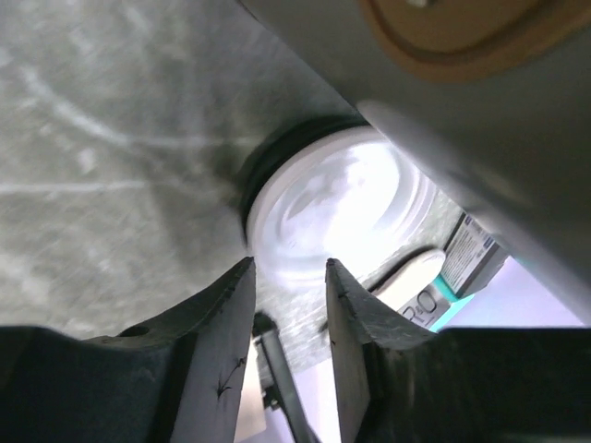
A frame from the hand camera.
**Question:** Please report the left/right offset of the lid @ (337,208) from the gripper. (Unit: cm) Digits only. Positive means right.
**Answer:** +2.4

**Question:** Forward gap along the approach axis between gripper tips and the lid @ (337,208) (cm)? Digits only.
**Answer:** 5.0

